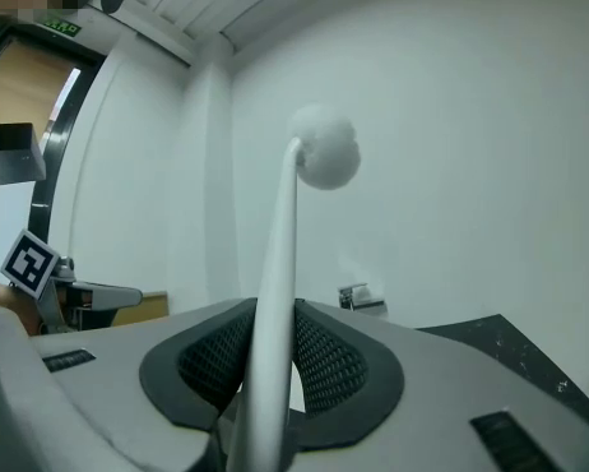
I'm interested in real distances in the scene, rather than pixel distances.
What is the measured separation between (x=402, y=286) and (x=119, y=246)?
1.392 m

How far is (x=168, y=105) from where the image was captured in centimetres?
108.3

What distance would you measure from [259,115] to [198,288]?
1046mm

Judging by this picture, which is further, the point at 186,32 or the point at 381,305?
the point at 186,32

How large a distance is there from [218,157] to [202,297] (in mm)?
774

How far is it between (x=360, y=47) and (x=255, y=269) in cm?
133.9

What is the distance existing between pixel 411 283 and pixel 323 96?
0.951 meters

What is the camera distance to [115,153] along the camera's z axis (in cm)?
81.1

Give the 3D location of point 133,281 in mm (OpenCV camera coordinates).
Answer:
(-899, 296, 892)

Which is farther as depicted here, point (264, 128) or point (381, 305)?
point (264, 128)

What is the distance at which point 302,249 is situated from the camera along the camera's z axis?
0.876 meters

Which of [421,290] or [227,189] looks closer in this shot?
[421,290]

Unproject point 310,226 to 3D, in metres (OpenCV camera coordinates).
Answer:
(0.071, -0.042, 0.862)

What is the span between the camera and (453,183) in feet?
1.979

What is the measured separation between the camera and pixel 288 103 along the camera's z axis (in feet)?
3.015

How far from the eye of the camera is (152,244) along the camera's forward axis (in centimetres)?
99.9

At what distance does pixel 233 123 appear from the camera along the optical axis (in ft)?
3.641

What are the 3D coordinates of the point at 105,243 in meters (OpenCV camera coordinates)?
(-1.032, 0.086, 0.790)

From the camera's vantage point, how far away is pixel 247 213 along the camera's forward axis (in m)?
1.017

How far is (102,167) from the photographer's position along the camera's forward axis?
758 millimetres

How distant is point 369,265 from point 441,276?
274 millimetres
